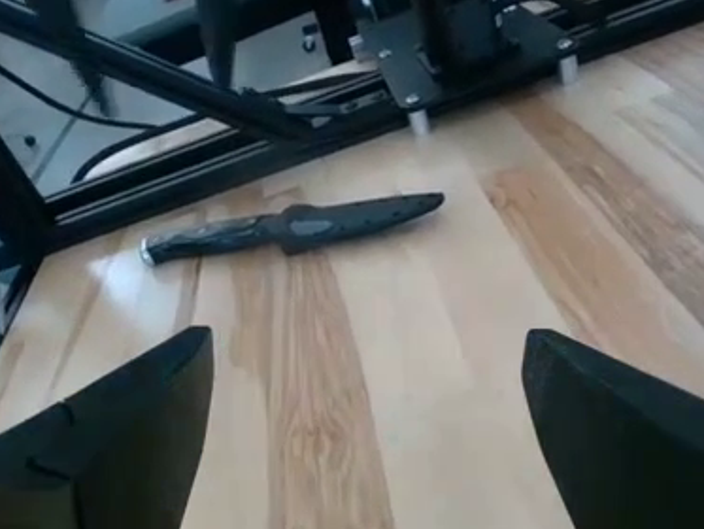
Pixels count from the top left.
Looking through the camera, the point at (663, 119) is about 350 mm away.
Measured point to point, the point at (31, 274) and the point at (663, 119) are 435 mm apart.
The actual distance between the point at (650, 450) and the point at (134, 471) is close to 61 mm.
The Euclidean distance from the point at (12, 382) to the point at (123, 341) measures 72 mm.
From the lens, the point at (31, 274) is about 446 mm away.
In this image, the depth of the point at (370, 358) is roughly 277 mm.
From the viewpoint of this photo, the point at (134, 471) is 71 mm away.
Seen from the camera, the point at (12, 382) lies further off than the point at (650, 450) by about 271 mm.
